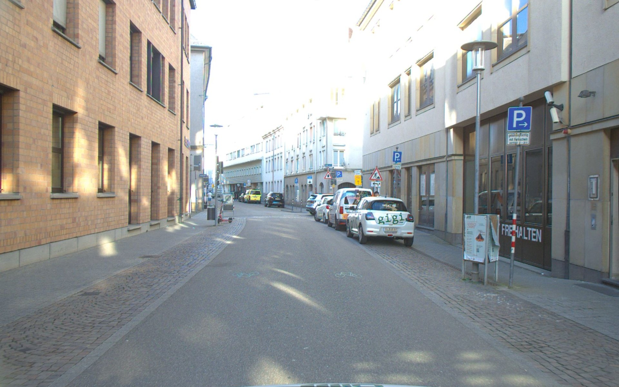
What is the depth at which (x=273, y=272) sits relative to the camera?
10258 millimetres

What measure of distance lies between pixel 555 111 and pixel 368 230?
6.78 meters

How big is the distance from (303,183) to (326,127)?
1104 cm

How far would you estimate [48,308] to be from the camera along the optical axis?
24.0ft

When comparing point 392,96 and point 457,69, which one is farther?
point 392,96

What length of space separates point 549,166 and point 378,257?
4.73 metres

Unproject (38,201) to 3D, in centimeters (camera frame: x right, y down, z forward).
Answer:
(-608, 23, 1148)

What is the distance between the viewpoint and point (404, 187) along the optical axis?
25337mm

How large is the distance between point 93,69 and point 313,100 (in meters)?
37.6

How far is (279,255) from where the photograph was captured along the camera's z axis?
12954 millimetres

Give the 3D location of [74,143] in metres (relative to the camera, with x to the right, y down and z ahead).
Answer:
(-6.31, -1.18, 13.67)

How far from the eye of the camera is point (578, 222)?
10.8 metres

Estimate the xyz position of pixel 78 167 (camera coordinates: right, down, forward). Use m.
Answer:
(-6.22, -0.58, 13.71)

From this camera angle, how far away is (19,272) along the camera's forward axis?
33.7ft

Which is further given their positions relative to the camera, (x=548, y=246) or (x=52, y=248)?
(x=548, y=246)

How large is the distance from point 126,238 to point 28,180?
681 cm

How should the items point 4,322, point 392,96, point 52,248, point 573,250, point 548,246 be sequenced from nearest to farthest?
1. point 4,322
2. point 573,250
3. point 52,248
4. point 548,246
5. point 392,96

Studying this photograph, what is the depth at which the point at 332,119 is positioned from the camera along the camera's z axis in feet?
152

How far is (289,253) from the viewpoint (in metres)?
13.3

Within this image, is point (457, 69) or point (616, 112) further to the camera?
point (457, 69)

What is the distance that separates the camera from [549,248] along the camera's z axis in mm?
12861

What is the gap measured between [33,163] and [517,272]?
10957mm

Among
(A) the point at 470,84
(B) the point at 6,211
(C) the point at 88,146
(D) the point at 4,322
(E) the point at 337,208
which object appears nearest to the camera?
(D) the point at 4,322
